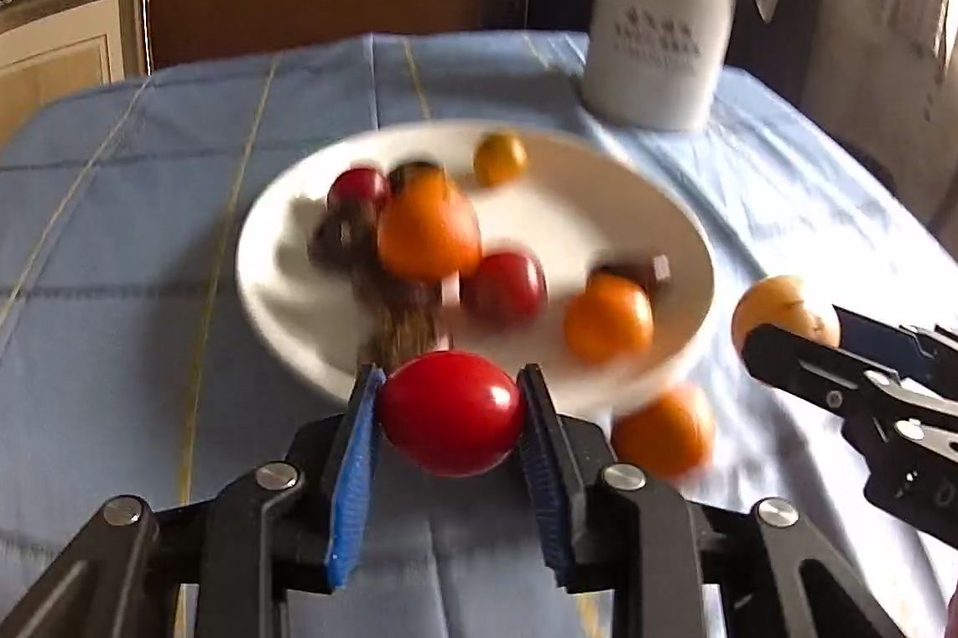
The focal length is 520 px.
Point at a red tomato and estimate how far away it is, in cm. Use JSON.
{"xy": [448, 411], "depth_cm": 10.1}
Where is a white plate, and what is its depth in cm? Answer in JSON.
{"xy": [579, 206], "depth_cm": 33.8}
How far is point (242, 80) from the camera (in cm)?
50.8
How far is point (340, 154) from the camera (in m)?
0.335
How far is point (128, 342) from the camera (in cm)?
24.2
